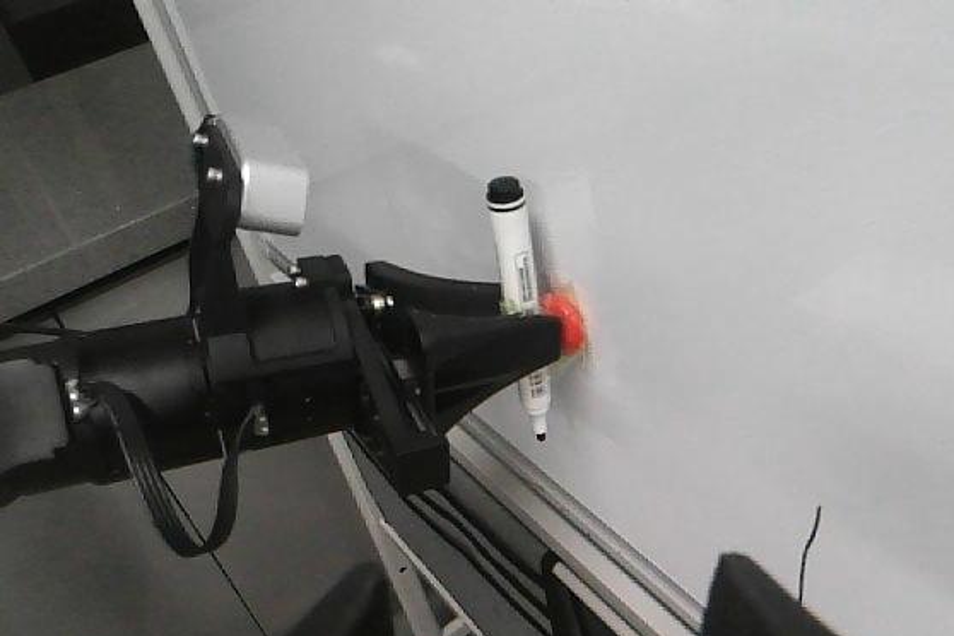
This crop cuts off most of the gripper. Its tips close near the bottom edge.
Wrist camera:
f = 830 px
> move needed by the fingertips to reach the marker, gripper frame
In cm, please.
1.6 cm left, 2.5 cm up, 23.2 cm forward
